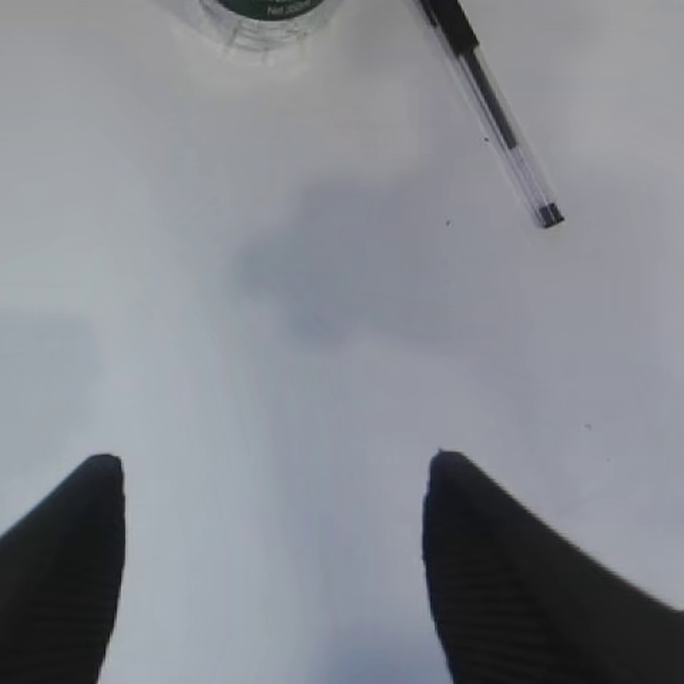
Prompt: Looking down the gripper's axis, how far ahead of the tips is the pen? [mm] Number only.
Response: 210

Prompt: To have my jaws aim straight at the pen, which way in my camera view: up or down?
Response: up

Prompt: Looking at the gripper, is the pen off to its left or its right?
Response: right

